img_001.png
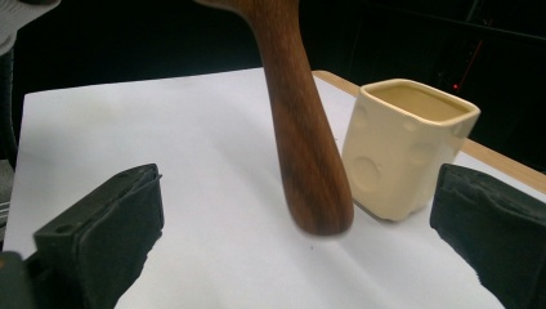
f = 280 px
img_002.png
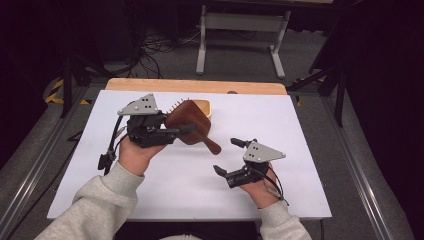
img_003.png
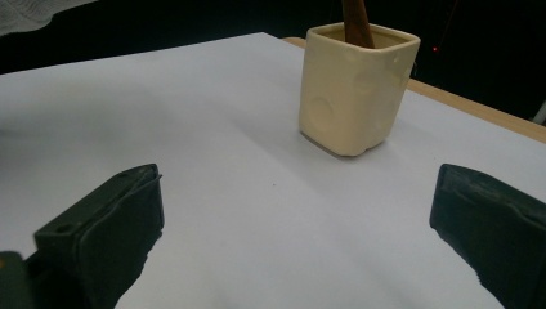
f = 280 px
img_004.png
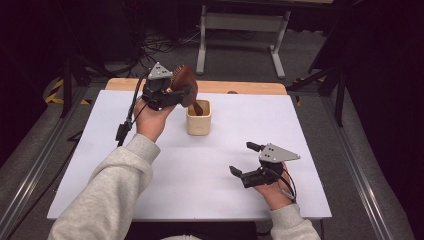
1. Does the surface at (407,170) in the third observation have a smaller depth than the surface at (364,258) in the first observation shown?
No.
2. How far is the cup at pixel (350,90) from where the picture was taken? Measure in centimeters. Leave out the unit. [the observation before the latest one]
23.4
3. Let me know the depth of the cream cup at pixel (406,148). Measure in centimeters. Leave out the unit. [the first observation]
21.7
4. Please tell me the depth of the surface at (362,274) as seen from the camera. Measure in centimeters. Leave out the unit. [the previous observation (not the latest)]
18.4
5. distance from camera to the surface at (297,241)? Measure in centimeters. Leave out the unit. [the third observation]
20.4
